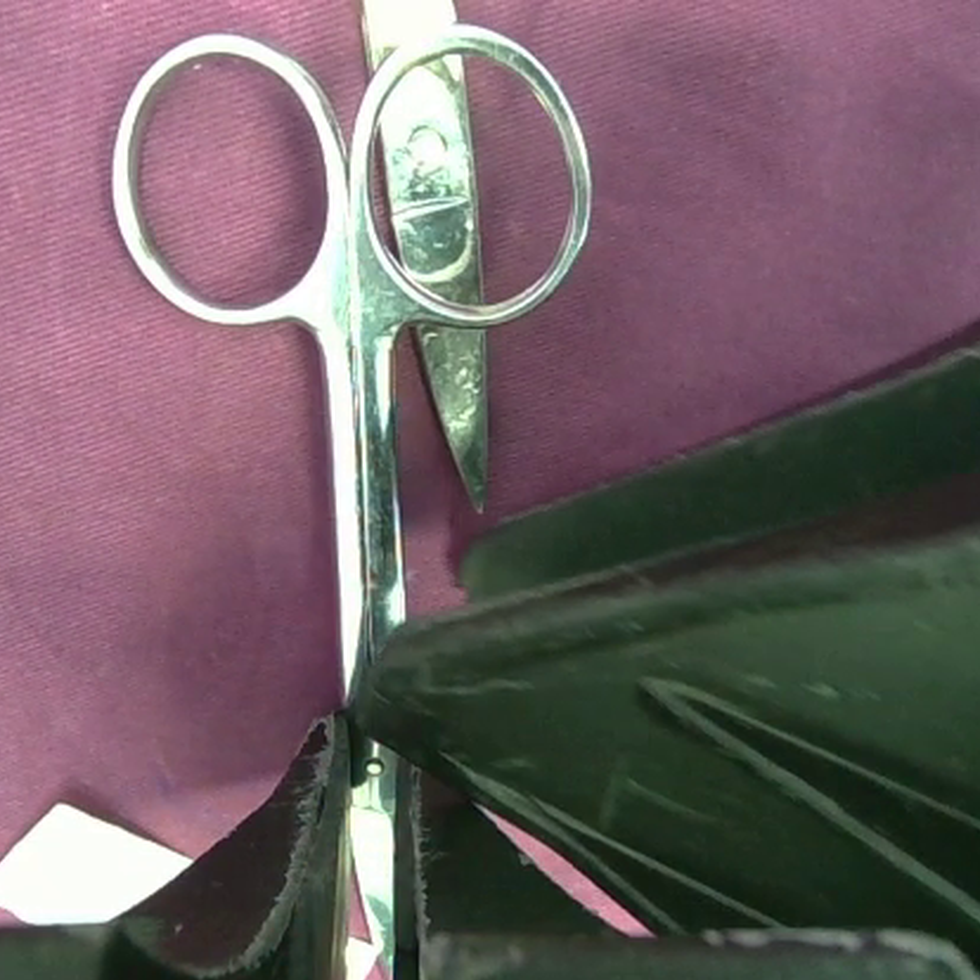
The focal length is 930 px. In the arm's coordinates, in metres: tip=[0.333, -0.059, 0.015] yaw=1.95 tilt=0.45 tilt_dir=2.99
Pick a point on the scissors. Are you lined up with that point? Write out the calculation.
Scissors: at (356, 297)
Where the gripper would land: (382, 718)
Error right in the picture ≈ -0.003 m
Error up in the picture ≈ 0.068 m
Picture right, in the arm's axes = (cos(yaw), sin(yaw)) = (cos(1.95), sin(1.95)) = (-0.370, 0.929)
Picture up, in the arm's axes = (-sin(yaw), cos(yaw)) = (-0.929, -0.370)
Move = error right * picture right + error up * picture up = -0.003 * (-0.370, 0.929) + 0.068 * (-0.929, -0.370) = (-0.062, -0.028) m
New position = tip + move = (0.333, -0.059) + (-0.062, -0.028) = (0.271, -0.087) m
Distance to move = sqrt((-0.062)^2 + (-0.028)^2) = 0.068 m
Lined up (within 0.02 m)? 0.068 >= 0.02, so no
